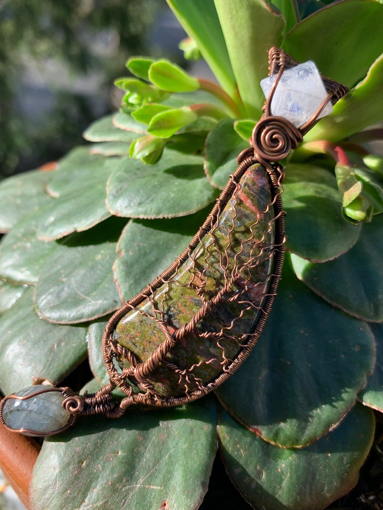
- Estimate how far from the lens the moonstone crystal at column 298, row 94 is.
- 120 mm
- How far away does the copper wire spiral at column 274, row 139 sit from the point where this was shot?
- 122 mm
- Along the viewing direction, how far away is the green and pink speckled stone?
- 127 mm
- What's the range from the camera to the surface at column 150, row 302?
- 129 mm
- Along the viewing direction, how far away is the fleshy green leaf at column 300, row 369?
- 139 mm
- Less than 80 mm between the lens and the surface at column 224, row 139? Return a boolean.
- False
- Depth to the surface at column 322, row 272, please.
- 145 mm
